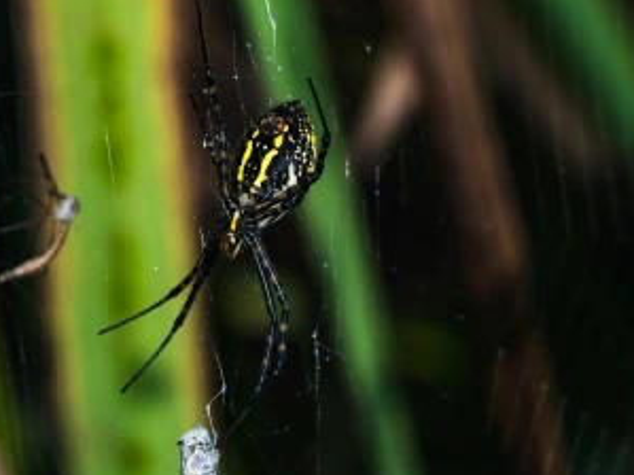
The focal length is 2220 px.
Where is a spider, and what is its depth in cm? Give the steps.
Location: (249, 213)
Edge pixels: (227, 433), (308, 81)
Size in pixels = √((308 - 227)² + (433 - 81)²) = 361 px
Physical size ≈ 5.5 cm
Distance from the camera = focal length × physical size / size in pixels = 2220 × 5.5 / 361 = 33.8 cm
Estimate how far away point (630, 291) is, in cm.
38.5
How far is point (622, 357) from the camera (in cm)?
38.5
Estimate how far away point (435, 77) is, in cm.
31.6
